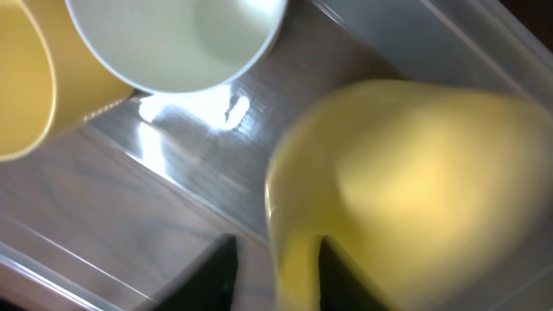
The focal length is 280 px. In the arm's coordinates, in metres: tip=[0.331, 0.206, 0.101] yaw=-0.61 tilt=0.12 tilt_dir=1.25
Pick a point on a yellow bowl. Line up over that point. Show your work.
Yellow bowl: at (60, 89)
Where the gripper would land: (280, 155)
Error right in the picture ≈ -0.080 m
Error up in the picture ≈ 0.053 m
Picture right, in the arm's axes = (cos(yaw), sin(yaw)) = (cos(-0.61), sin(-0.61)) = (0.820, -0.573)
Picture up, in the arm's axes = (-sin(yaw), cos(yaw)) = (0.573, 0.820)
Move = error right * picture right + error up * picture up = -0.080 * (0.820, -0.573) + 0.053 * (0.573, 0.820) = (-0.035, 0.089) m
Goal = tip + move = (0.331, 0.206) + (-0.035, 0.089) = (0.296, 0.295) m
Length of the move = sqrt((-0.035)^2 + 0.089^2) = 0.096 m
Lined up before moving (within 0.02 m)? 0.096 >= 0.02, so no
